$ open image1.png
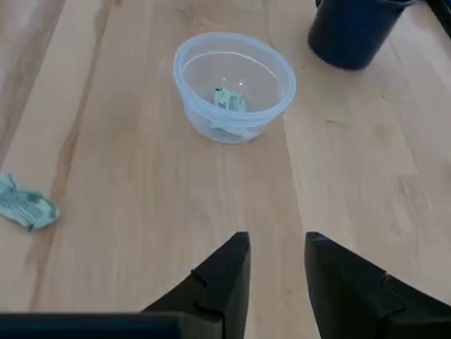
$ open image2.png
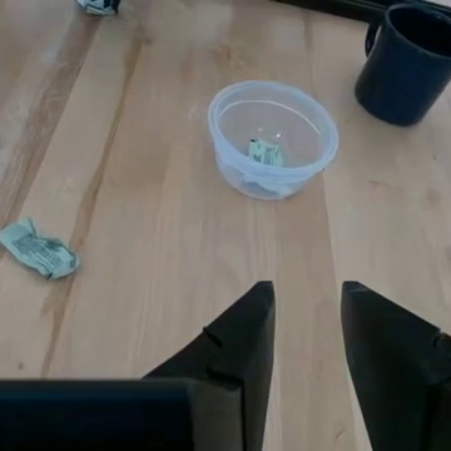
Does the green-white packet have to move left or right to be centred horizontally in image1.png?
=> right
